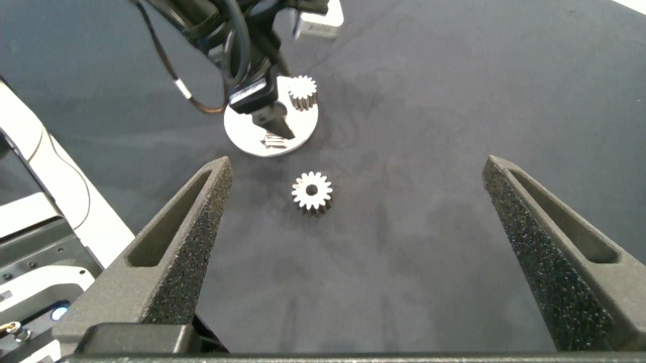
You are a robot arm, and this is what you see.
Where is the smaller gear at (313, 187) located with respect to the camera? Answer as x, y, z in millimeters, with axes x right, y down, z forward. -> (-18, 7, 429)
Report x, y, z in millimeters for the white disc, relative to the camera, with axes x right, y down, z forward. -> (-114, -66, 467)
